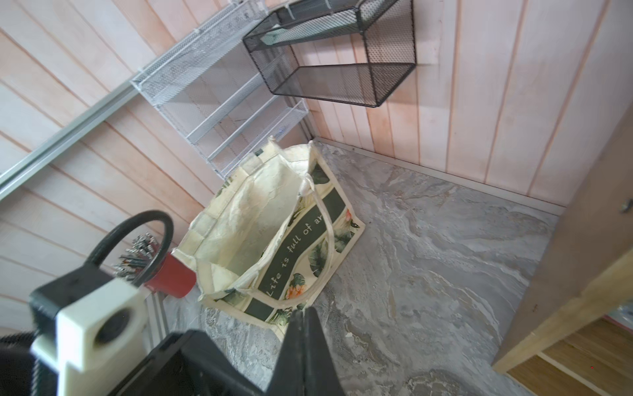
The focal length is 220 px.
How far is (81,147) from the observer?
19.97 inches

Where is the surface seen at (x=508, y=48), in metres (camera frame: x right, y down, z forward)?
(0.295, -0.193, 0.313)

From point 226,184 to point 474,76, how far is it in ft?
1.55

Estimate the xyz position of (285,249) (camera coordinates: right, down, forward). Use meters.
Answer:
(-0.031, 0.098, 0.421)

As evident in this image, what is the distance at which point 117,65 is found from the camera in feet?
1.63

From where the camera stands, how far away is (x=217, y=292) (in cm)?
29.9

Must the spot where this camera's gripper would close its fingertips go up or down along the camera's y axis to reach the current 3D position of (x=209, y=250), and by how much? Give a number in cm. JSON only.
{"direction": "down", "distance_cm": 4.6}

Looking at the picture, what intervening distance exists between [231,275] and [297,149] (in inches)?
8.96

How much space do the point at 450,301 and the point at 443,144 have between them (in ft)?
1.00

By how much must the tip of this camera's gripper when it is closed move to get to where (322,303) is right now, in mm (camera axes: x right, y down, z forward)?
(46, 161, 364)

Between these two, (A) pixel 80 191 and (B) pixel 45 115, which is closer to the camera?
(B) pixel 45 115

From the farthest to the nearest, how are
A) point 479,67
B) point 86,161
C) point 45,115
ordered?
1. point 86,161
2. point 45,115
3. point 479,67

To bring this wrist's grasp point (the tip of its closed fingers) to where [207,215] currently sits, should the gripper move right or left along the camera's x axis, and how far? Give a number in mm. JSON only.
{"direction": "left", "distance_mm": 176}

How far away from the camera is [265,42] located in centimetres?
45.3

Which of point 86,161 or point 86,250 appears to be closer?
point 86,161

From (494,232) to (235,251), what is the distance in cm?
49.0

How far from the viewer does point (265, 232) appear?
51.0cm

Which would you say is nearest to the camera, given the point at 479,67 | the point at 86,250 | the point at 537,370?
the point at 537,370

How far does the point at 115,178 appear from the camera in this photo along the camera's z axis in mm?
566

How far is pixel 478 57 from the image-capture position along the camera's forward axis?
1.129ft

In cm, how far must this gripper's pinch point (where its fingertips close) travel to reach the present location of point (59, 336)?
11.2

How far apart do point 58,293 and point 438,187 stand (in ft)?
1.91

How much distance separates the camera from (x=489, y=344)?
0.32 m

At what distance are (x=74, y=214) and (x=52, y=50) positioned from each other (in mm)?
338

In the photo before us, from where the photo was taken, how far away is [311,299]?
46.7cm

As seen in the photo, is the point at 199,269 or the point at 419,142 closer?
the point at 199,269

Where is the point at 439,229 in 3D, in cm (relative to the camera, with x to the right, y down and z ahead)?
(27.7, 6.6, 44.1)
